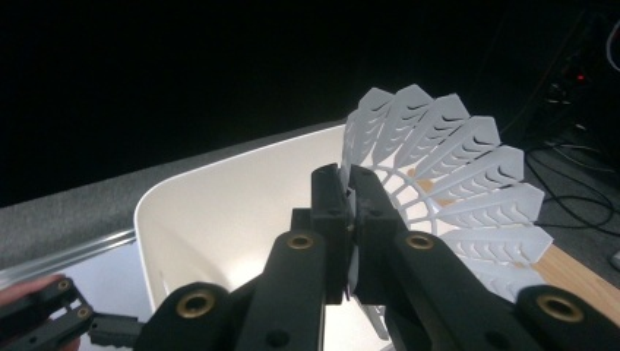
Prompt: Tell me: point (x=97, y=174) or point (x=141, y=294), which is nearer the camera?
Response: Point (x=141, y=294)

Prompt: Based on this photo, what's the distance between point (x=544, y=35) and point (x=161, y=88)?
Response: Around 128 centimeters

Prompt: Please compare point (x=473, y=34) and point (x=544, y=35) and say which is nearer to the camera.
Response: Point (x=544, y=35)

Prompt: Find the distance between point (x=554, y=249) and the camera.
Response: Around 42 centimeters

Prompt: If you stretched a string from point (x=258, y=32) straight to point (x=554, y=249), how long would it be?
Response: Around 103 centimeters

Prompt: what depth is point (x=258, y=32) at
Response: Around 110 centimeters

